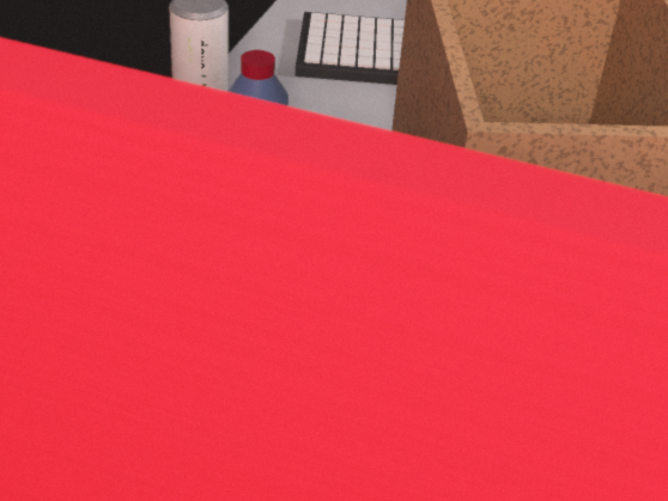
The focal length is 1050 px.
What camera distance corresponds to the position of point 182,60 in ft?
3.187

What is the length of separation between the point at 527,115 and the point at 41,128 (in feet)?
2.643

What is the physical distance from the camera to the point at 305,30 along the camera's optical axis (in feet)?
3.881

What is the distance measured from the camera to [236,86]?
918 millimetres

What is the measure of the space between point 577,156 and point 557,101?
326 mm

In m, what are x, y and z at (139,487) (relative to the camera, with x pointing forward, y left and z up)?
(0.308, 0.057, -0.069)

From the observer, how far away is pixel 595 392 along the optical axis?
229 mm

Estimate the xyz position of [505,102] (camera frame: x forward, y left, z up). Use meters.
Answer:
(0.985, -0.161, 0.139)

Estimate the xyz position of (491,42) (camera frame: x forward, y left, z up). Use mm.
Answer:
(944, -142, 187)

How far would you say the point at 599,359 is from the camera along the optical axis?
0.223 m

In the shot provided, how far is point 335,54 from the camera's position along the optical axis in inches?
44.90

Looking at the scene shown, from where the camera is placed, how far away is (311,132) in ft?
0.746

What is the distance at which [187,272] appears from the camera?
0.814 feet

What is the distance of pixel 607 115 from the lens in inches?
37.55

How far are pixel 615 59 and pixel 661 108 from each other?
0.120m
